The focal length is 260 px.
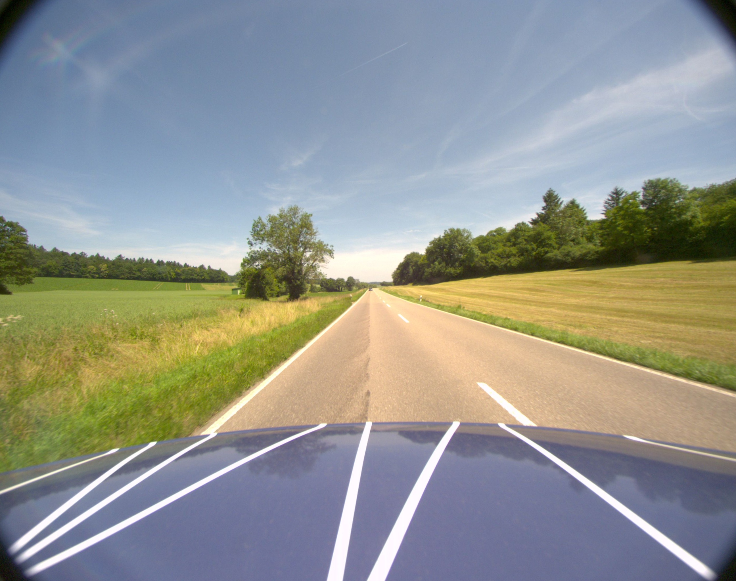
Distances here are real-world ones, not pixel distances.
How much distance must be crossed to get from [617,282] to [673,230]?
1060 inches

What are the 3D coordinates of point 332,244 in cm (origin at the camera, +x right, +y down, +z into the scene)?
(-880, -1144, 6085)

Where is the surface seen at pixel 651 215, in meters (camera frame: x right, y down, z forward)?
(55.85, -15.43, 51.15)

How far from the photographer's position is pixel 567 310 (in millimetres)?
23619

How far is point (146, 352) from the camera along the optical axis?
8132 millimetres

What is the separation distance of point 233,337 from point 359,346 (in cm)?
624

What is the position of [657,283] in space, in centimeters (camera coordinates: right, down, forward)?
(3827, -126, 3437)

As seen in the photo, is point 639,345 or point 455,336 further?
point 639,345

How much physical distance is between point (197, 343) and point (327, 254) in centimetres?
5321

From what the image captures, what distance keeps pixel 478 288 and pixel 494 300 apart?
2211 cm

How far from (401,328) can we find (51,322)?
15494 millimetres

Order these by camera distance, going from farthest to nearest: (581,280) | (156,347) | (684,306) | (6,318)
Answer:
(581,280) > (684,306) > (6,318) > (156,347)

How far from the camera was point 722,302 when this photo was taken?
21057 millimetres

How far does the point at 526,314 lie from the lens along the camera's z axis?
2243 cm

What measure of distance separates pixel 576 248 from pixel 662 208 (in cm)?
2220

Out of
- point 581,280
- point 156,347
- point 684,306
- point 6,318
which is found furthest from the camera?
point 581,280

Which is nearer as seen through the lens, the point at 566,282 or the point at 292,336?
the point at 292,336

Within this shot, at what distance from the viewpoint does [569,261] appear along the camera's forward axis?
70593mm

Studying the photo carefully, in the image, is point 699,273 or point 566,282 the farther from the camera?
point 566,282

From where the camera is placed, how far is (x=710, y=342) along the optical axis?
10662 mm

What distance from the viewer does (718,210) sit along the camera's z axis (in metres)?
46.1

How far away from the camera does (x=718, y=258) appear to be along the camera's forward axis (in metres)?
43.5

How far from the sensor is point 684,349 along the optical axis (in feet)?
31.7
